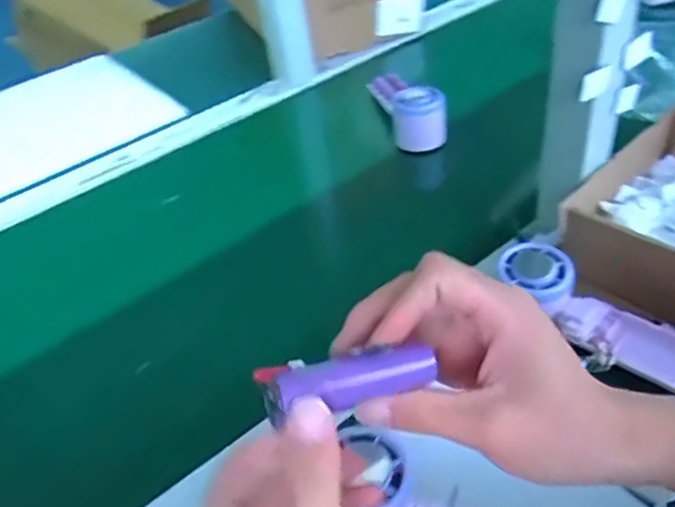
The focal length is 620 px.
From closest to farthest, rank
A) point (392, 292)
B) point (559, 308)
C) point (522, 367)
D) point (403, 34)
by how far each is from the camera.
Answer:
point (522, 367), point (392, 292), point (559, 308), point (403, 34)

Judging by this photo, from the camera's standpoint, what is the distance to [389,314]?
25.5 centimetres

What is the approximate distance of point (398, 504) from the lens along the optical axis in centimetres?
35.2

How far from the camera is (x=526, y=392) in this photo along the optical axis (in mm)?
240

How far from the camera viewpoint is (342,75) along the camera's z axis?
0.846 meters

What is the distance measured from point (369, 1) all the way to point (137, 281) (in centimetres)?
48.4

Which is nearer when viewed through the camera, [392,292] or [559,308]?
[392,292]

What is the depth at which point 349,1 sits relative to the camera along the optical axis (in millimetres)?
830

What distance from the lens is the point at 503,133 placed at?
2.372 ft

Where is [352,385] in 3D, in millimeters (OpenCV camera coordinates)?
(6, 52, 245)

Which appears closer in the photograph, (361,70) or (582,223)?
(582,223)

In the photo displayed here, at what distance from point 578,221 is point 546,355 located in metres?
0.250

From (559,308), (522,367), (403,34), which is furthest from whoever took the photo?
(403,34)

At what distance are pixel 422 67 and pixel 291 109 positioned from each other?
20.3 cm

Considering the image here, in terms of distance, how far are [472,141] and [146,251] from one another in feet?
1.410

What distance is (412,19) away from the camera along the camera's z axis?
869 millimetres

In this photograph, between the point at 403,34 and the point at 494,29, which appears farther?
the point at 403,34

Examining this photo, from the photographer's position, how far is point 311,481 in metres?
0.222

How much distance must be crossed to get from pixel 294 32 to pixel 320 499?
670 mm

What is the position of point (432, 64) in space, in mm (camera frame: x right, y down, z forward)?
(136, -268, 874)

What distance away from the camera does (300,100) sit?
840mm

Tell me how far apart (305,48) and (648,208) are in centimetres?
47.3

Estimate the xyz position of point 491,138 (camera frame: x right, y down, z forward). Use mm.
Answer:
(182, -136, 723)
